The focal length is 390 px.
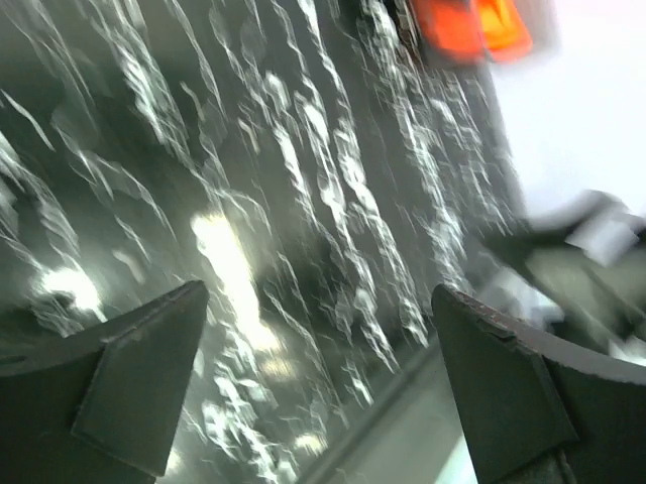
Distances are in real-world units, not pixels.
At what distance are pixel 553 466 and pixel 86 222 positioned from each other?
25.2 centimetres

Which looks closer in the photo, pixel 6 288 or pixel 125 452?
pixel 125 452

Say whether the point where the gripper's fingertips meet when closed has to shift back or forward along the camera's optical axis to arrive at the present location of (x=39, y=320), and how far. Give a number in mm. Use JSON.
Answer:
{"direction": "forward", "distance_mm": 64}

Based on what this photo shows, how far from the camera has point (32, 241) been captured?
21.5cm

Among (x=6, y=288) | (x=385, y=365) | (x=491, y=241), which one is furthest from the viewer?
(x=385, y=365)

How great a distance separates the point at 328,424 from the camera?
1.110 ft

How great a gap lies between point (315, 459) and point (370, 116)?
0.340 meters

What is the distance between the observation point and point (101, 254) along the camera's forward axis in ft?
0.777

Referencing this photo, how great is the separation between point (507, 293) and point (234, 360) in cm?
46.3

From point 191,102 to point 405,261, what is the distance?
0.270m

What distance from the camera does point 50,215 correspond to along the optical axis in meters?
0.222

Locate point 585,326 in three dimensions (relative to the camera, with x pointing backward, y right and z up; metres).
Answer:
(-0.266, 0.179, -0.055)

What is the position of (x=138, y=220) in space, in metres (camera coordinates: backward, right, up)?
(-0.254, -0.121, 0.016)

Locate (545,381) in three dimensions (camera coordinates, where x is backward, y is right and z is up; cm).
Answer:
(-7.6, 4.3, -2.7)

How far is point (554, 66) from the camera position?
2.076 ft

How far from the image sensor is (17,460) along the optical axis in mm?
63

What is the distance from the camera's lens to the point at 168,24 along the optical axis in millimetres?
283

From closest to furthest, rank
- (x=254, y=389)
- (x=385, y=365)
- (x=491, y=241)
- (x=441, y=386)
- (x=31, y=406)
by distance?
(x=31, y=406) < (x=254, y=389) < (x=491, y=241) < (x=385, y=365) < (x=441, y=386)

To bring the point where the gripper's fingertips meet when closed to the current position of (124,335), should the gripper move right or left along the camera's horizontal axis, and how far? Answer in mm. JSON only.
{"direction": "left", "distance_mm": 46}

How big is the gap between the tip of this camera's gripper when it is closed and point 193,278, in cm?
15.3

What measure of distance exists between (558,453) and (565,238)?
30.0 cm

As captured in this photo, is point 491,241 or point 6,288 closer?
point 6,288

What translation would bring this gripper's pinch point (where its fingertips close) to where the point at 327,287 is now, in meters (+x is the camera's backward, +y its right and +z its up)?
(-0.207, 0.005, -0.019)

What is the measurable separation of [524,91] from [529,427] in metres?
0.726

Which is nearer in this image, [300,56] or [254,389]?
[254,389]

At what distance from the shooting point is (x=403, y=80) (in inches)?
18.86

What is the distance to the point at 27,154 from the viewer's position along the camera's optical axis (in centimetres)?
21.8
